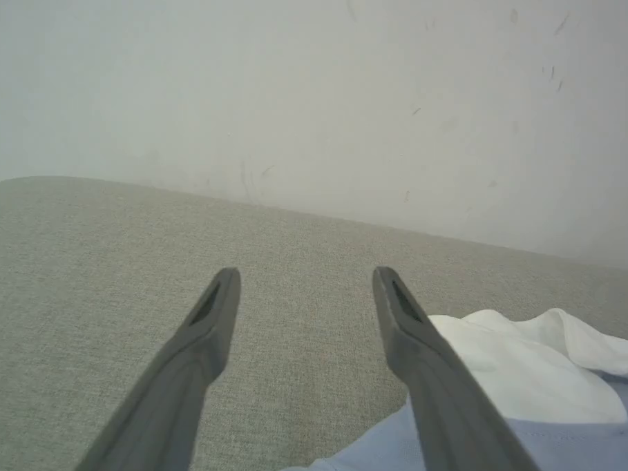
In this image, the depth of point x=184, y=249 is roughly 31.0 cm.
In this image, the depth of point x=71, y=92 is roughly 49.5 cm.
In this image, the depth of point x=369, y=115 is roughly 49.0 cm.
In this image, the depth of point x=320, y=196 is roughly 56.7 cm.
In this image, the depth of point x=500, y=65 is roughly 44.3 cm.
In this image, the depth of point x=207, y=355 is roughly 7.8 cm.
